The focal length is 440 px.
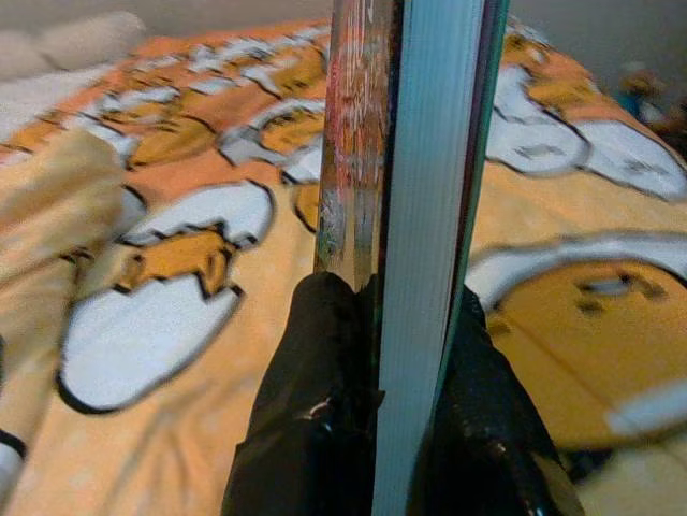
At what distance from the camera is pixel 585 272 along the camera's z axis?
0.267 m

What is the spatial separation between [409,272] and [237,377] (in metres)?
0.218

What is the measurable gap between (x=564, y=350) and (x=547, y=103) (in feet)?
1.159

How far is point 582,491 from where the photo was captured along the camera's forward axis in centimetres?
18.4

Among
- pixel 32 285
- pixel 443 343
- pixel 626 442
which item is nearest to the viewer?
pixel 443 343

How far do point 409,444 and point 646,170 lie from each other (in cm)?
38.7

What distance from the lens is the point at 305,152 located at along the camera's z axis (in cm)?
47.2

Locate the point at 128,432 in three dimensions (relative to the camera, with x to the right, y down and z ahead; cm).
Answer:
(-11.8, 9.7, 24.1)

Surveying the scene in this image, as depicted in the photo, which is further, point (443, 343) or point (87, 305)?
point (87, 305)

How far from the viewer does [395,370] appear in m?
0.062

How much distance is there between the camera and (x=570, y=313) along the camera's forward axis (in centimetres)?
24.6

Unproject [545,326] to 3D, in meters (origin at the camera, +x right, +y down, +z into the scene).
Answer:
(0.113, 0.039, 0.243)

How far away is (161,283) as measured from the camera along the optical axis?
330mm

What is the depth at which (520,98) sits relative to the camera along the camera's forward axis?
0.500m

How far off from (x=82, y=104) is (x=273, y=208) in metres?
0.679

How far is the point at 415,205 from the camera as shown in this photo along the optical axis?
6.0 cm

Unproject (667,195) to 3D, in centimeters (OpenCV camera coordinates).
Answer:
(23.9, -4.5, 32.2)

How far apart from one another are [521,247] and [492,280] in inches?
1.49

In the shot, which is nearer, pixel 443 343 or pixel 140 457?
pixel 443 343

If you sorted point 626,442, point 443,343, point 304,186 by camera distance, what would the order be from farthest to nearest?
point 304,186 > point 626,442 > point 443,343

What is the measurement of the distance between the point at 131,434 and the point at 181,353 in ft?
0.177

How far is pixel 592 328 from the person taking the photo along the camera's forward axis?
0.237 m

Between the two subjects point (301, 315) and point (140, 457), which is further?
point (140, 457)
